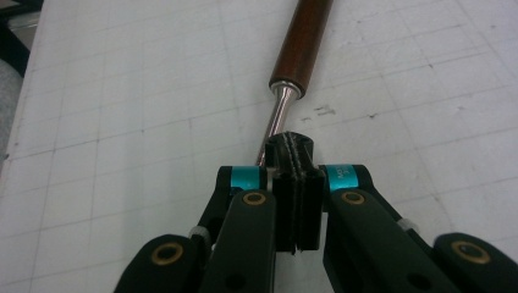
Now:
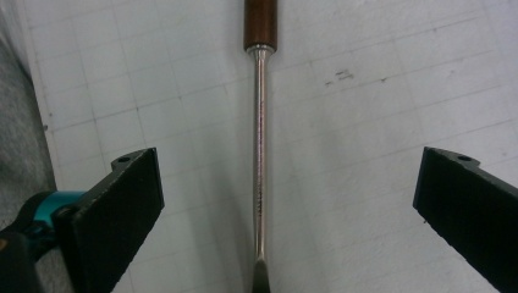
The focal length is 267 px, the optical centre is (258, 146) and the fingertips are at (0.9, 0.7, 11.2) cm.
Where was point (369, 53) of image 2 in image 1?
[354, 88]
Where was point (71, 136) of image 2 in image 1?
[27, 164]
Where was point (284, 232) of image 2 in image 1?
out of view
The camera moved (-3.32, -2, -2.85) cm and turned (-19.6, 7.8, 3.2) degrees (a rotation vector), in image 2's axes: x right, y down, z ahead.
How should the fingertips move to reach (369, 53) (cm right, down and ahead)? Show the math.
Match in image 1: (354, 88)
Lens distortion: small
Corrected for the turn = (354, 88) rotated by (19.6, -7.8, -3.2) degrees = (319, -20)
Shift in y = -20 − 53 = -73 px
Pixels from centre = -20 − 146 = -166 px
Depth = (focal length × move down − pixels from centre × move ahead) ÷ shift = (267 × (-2) − (-166) × (-2.85)) ÷ (-73) = (-534 − 473.1) ÷ (-73) = -1007.1 ÷ (-73) = 13.8 cm
Right of the camera = (x − centre x) × depth ÷ focal length = (369 − 258) × 13.8 ÷ 267 = 5.7 cm
Down from the camera = (y − centre y) × depth ÷ focal length = (53 − 146) × 13.8 ÷ 267 = -4.8 cm
Offset = (right, down, depth) − fingertips = (5.7, -4.8, 13.8) − (0.9, 0.7, 11.2) = (4.8, -5.5, 2.6) cm
Is that point where the fingertips would close? no
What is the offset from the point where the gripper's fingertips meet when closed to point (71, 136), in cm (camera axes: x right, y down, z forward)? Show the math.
Match in image 1: (27, 164)
Lens distortion: small
Corrected for the turn = (27, 164) rotated by (19.6, -7.8, -3.2) degrees = (-55, 83)
Shift in x = -55 − 71 = -126 px
Pixels from centre = -55 − 258 = -313 px
Depth = (focal length × move right − pixels from centre × move ahead) ÷ shift = (267 × (-3.32) − (-313) × (-2.85)) ÷ (-126) = (-886.44 − 892.05) ÷ (-126) = -1778.49 ÷ (-126) = 14.1 cm
Right of the camera = (x − centre x) × depth ÷ focal length = (71 − 258) × 14.1 ÷ 267 = -9.9 cm
Down from the camera = (y − centre y) × depth ÷ focal length = (136 − 146) × 14.1 ÷ 267 = -0.5 cm
Offset = (right, down, depth) − fingertips = (-9.9, -0.5, 14.1) − (0.9, 0.7, 11.2) = (-10.8, -1.2, 2.9) cm
Is that point where the fingertips would close? no
